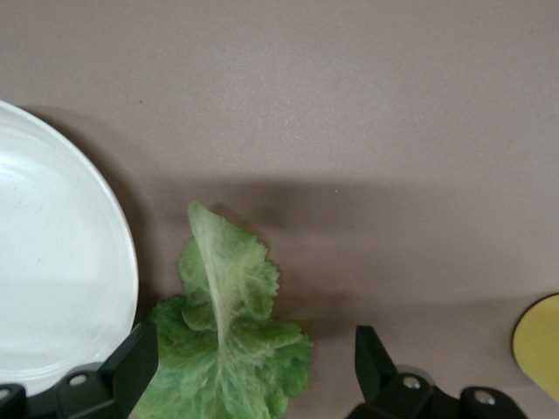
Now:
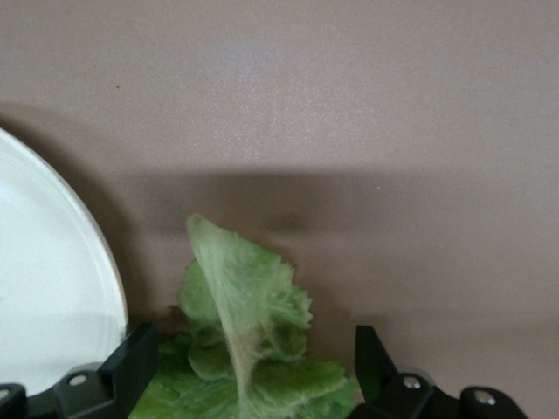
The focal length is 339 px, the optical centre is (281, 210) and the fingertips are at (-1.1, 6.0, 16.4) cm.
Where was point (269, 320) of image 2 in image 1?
[245, 286]
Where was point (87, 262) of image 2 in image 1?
[108, 235]
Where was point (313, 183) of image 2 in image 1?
[285, 184]
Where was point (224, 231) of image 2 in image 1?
[214, 215]
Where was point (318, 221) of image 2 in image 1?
[288, 214]
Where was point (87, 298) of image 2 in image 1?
[106, 263]
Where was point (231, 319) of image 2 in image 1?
[216, 281]
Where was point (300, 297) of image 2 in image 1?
[270, 271]
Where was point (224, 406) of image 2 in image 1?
[207, 352]
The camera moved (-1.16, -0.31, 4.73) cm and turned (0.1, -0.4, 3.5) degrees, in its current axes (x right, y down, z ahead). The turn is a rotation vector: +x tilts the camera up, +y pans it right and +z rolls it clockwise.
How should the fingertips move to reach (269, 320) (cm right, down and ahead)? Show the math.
Match in image 1: (245, 286)
Lens distortion: small
With the camera's turn undone = (245, 286) rotated by (-0.1, 0.4, -3.5) degrees = (252, 289)
Shift in y = 289 - 320 = -31 px
Pixels from centre = 289 - 210 = 79 px
Depth = (focal length * move down - pixels from centre * move ahead) / shift = (339 * (-0.31) - 79 * 4.73) / (-31) = (-105.09 - 373.67) / (-31) = -478.76 / (-31) = 15.4 cm
Right of the camera = (x - centre x) * depth / focal length = (269 - 281) * 15.4 / 339 = -0.5 cm
Down from the camera = (y - centre y) * depth / focal length = (320 - 210) * 15.4 / 339 = 5.0 cm
From the fingertips = (right, down, depth) - fingertips = (-0.5, 5.0, 15.4) - (-1.1, 6.0, 16.4) = (0.6, -1.0, -1.0) cm
Between the fingers? maybe
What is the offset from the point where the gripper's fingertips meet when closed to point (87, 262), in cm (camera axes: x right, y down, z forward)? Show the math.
Match in image 1: (108, 235)
Lens distortion: small
With the camera's turn undone = (108, 235) rotated by (-0.1, 0.4, -3.5) degrees = (113, 246)
Shift in x = 113 - 87 = 26 px
Pixels from centre = 113 - 281 = -168 px
Depth = (focal length * move right - pixels from centre * move ahead) / shift = (339 * (-1.16) - (-168) * 4.73) / 26 = (-393.24 - (-794.64)) / 26 = 401.4 / 26 = 15.4 cm
Right of the camera = (x - centre x) * depth / focal length = (87 - 281) * 15.4 / 339 = -8.8 cm
Down from the camera = (y - centre y) * depth / focal length = (262 - 210) * 15.4 / 339 = 2.4 cm
From the fingertips = (right, down, depth) - fingertips = (-8.8, 2.4, 15.4) - (-1.1, 6.0, 16.4) = (-7.7, -3.6, -1.0) cm
Between the fingers? no
